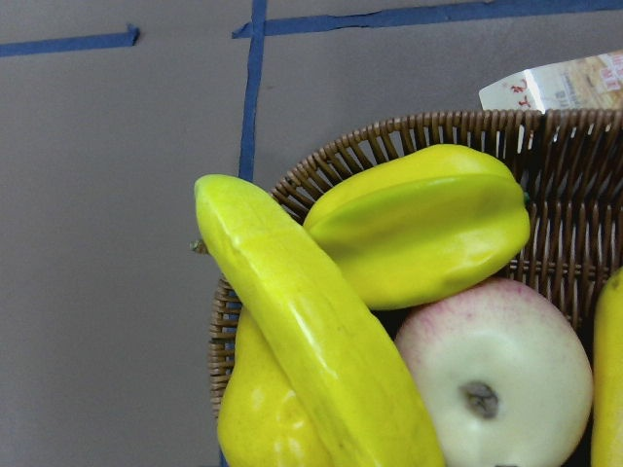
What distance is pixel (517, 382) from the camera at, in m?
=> about 0.159 metres
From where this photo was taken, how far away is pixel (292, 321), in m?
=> about 0.161 metres
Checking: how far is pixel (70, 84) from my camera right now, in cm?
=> about 31.9 centimetres
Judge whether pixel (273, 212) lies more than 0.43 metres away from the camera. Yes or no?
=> no
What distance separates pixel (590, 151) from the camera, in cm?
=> about 19.5 centimetres
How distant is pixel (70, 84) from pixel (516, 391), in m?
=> about 0.333 metres
